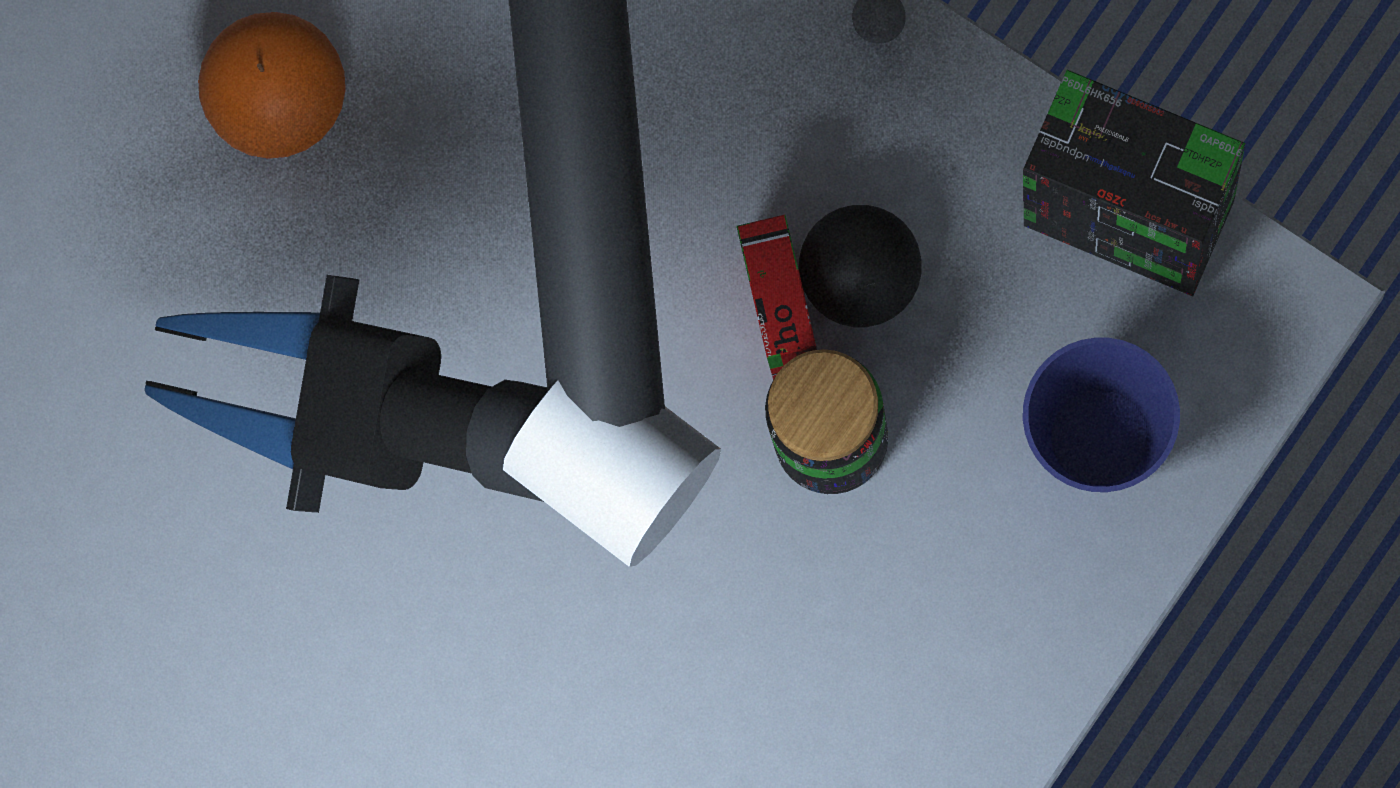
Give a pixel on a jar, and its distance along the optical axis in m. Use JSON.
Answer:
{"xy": [827, 421], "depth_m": 2.686}

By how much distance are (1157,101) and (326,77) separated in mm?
1044

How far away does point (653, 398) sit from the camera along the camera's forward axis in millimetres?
2469

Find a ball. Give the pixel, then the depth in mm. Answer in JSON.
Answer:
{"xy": [878, 20], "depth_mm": 2815}

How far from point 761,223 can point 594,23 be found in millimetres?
350

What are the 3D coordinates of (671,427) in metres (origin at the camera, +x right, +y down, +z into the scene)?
(-0.014, 0.016, 2.469)

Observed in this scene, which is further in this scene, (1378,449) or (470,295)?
(1378,449)

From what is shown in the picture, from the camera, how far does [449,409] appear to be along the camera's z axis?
99.51 inches

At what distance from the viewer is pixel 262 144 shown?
110.26 inches

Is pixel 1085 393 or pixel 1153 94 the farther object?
pixel 1153 94

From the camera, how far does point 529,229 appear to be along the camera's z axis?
2.838m

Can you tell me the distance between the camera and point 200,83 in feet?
9.217

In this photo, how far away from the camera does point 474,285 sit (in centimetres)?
283.4

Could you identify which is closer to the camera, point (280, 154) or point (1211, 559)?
point (280, 154)

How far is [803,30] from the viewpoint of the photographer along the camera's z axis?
9.339 ft

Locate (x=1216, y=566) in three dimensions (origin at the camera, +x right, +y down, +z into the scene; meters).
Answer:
(0.365, 0.122, 3.637)

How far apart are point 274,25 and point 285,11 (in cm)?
7.0

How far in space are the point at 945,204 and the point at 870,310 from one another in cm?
9.4

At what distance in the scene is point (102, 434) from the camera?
2834mm
